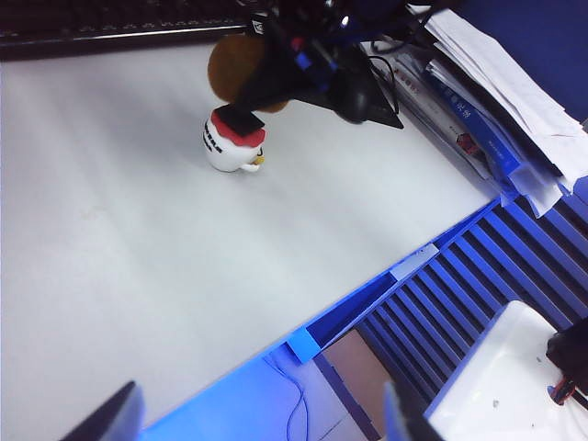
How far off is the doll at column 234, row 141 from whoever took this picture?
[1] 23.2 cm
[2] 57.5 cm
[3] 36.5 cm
3
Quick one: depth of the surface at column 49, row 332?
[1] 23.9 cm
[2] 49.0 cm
1
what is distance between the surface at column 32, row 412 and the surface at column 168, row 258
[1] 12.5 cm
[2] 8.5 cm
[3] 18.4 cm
1
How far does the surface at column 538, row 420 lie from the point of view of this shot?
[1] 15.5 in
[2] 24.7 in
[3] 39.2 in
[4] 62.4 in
1
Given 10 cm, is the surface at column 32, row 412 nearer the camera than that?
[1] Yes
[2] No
2
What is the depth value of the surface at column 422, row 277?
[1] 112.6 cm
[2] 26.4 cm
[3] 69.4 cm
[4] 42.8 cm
1
